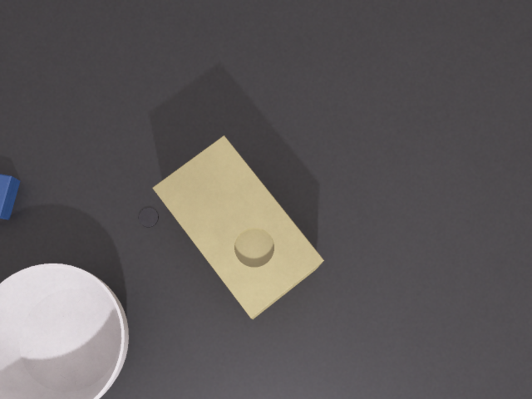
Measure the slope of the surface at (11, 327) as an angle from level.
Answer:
Roughly 65°
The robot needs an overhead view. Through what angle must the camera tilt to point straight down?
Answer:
Roughly 13°
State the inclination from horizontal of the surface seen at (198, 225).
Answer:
Roughly 0°
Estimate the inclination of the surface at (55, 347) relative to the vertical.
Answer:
Roughly 90°
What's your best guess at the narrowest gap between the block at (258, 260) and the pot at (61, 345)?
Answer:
Roughly 0.083 metres
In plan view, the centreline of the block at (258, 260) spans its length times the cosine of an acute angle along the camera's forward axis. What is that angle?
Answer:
Roughly 38°
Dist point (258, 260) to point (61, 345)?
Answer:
Roughly 0.212 metres
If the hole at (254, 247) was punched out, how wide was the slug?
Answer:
Roughly 0.034 metres
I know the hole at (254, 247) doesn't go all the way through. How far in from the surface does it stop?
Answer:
Roughly 0.008 metres
